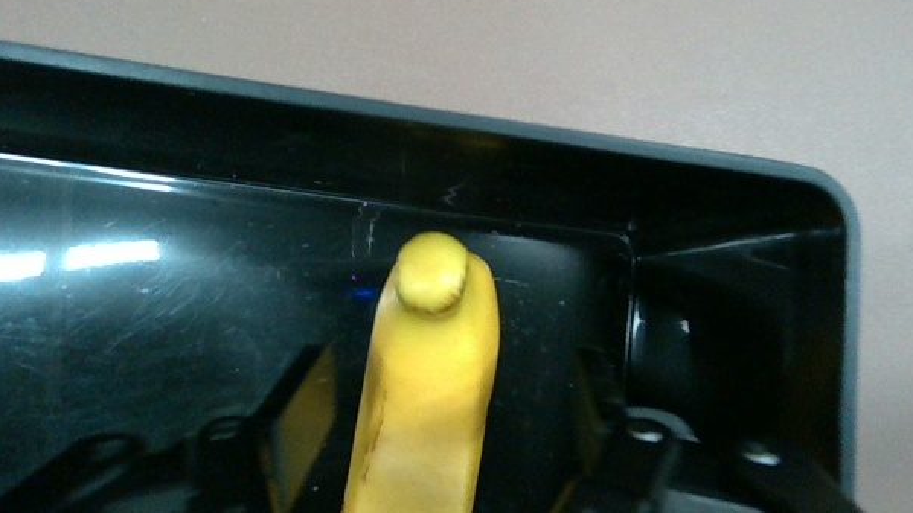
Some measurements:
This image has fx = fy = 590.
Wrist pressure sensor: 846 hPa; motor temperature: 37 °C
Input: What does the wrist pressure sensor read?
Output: 846 hPa
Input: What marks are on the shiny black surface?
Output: It has fine, pale scratches and scuffs.
Input: How much lateral travel brings the tool tip in line with the banana at (432, 385), in m? Just the number. Positive means right.
Output: -0.004
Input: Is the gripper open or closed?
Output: The gripper is open, with its two jaws apart.
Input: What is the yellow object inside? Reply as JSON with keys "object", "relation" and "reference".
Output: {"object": "yellow object", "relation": "in", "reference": "black tray"}
